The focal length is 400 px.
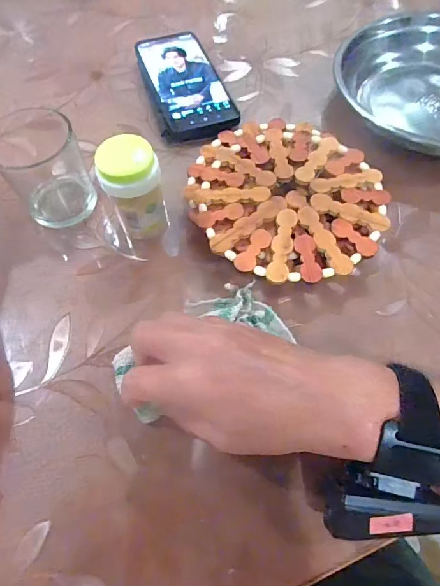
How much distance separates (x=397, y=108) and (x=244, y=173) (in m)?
0.222

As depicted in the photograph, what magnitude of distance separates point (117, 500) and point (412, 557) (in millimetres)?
388

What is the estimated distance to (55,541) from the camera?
0.854 feet

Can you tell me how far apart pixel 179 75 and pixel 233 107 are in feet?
0.257

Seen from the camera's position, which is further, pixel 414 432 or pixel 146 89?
pixel 146 89

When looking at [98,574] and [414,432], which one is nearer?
[414,432]

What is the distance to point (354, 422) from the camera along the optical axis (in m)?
0.204

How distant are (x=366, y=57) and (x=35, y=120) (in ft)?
1.174

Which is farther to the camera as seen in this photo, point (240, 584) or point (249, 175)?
point (249, 175)

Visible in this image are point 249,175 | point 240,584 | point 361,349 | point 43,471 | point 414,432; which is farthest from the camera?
point 249,175

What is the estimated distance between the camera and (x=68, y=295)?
1.083 ft

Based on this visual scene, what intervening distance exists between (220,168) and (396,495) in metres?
0.283

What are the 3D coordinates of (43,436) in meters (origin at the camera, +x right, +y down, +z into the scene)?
(-0.127, 0.104, 0.287)

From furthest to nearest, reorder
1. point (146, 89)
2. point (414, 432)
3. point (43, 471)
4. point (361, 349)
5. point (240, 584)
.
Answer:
point (146, 89), point (361, 349), point (43, 471), point (240, 584), point (414, 432)

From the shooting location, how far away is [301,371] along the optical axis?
0.715 feet

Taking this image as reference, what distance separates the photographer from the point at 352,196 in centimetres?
33.7

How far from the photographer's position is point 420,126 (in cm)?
42.7

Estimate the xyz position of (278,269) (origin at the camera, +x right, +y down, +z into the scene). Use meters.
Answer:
(0.046, -0.019, 0.310)

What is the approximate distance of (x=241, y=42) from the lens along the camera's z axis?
503 millimetres

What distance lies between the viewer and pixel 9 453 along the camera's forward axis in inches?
11.10

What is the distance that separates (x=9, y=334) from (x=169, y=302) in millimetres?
129

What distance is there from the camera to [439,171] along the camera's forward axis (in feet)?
1.319

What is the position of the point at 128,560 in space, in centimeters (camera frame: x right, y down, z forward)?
(-5.8, 16.9, 25.0)
